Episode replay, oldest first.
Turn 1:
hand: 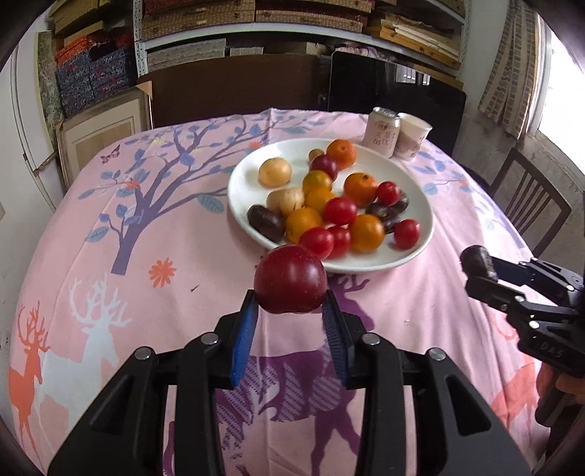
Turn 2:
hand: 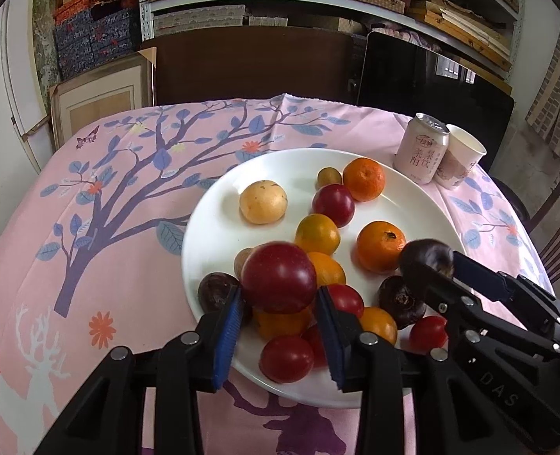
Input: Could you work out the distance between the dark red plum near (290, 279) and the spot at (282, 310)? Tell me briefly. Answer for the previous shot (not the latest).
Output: 1.7 centimetres or so.
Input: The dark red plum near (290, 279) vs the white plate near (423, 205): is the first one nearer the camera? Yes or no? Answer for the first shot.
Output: Yes
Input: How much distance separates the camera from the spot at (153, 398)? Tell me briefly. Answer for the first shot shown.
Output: About 4.8 centimetres.
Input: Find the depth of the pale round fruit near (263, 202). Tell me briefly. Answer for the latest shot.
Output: 20.5 centimetres or so.
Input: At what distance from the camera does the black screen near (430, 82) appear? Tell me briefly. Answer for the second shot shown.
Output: 163.8 centimetres.
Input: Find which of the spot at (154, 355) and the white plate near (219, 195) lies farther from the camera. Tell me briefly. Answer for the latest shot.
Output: Probably the white plate near (219, 195).
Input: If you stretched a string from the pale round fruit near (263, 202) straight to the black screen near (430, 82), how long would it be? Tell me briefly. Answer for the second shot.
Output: Close to 245.6 centimetres.
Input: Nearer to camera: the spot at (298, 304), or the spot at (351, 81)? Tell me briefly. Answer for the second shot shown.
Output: Should be the spot at (298, 304).
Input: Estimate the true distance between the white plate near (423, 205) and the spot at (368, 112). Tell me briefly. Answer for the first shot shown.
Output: About 95.6 centimetres.
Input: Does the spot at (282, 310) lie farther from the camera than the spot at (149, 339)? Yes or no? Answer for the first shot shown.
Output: No
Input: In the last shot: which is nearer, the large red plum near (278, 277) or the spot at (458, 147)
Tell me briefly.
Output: Looks like the large red plum near (278, 277).
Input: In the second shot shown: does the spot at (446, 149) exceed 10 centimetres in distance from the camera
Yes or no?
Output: Yes
